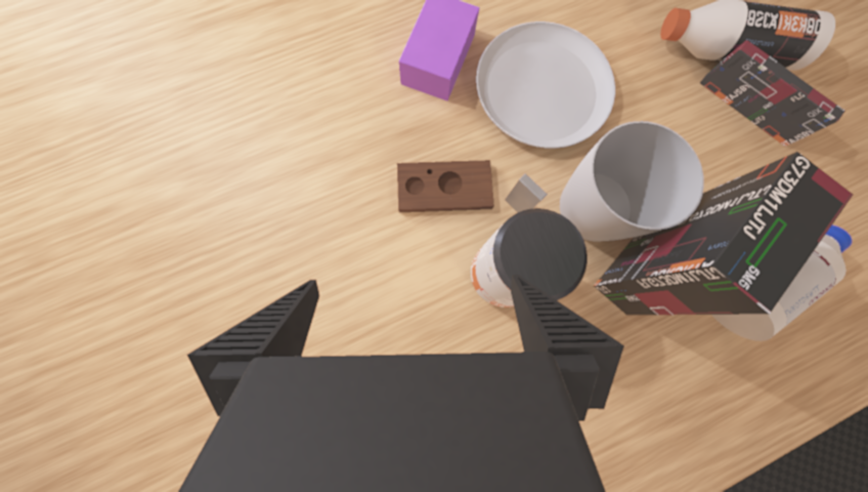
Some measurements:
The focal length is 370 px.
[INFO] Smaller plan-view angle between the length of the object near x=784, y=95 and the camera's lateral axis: 41°
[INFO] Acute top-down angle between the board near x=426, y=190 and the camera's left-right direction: 3°
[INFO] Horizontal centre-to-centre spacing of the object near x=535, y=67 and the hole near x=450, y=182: 15 centimetres
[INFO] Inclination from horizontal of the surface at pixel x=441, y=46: 0°
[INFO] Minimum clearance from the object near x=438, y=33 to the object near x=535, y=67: 2 centimetres
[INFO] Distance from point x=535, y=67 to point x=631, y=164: 15 centimetres
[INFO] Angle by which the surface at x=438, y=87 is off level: 90°
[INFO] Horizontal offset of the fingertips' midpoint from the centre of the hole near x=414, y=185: 12 centimetres
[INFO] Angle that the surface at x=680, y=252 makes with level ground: 90°
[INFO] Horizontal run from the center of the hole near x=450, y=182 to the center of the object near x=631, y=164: 15 centimetres
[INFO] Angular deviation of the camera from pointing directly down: 11°
